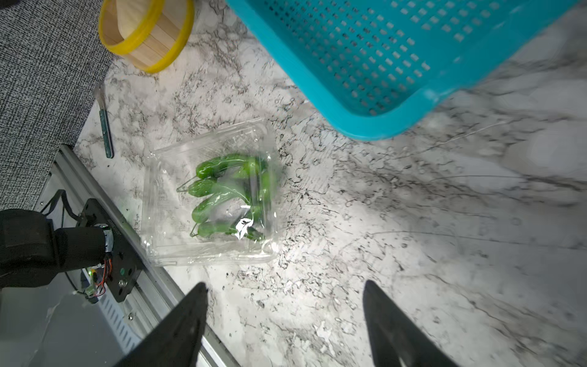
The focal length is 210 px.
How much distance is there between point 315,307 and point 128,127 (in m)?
0.443

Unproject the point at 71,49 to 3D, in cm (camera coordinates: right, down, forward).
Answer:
(-46.3, -26.0, 44.4)

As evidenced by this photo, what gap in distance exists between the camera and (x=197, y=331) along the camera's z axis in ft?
0.269

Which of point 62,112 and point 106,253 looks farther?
point 62,112

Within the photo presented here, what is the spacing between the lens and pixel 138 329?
0.305 meters

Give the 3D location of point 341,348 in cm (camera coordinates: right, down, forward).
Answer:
(5.5, 15.7, 20.3)

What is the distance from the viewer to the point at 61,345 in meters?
0.365

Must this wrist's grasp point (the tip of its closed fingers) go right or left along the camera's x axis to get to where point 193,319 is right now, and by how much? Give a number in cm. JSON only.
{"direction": "left", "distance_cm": 3.5}

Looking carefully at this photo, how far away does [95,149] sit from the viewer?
0.435m

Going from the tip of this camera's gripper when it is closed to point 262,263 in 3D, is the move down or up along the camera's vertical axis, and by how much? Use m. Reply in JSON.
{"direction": "down", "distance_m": 0.046}

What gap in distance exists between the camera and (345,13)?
253mm

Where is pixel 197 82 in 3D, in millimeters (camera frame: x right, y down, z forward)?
(-147, -149, 345)

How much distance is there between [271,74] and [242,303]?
11.10 inches

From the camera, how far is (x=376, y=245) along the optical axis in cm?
20.6

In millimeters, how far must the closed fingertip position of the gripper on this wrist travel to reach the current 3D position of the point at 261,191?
152

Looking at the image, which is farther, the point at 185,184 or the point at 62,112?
the point at 62,112

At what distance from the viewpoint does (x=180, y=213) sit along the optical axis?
313 millimetres

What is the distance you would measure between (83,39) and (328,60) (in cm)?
55.7

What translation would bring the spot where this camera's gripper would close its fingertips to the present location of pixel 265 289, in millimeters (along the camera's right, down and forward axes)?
(-24, 72, 147)

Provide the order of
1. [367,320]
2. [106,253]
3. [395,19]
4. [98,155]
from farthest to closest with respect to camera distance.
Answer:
[98,155]
[106,253]
[395,19]
[367,320]

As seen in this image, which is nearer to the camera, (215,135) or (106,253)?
(215,135)

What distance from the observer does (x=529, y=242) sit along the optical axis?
0.543 feet

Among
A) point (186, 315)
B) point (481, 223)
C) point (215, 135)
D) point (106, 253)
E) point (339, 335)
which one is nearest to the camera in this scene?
point (186, 315)

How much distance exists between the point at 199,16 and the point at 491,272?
0.516 metres

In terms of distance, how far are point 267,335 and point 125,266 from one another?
0.251 metres

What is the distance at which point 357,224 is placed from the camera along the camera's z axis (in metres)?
0.216

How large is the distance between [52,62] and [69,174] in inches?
8.74
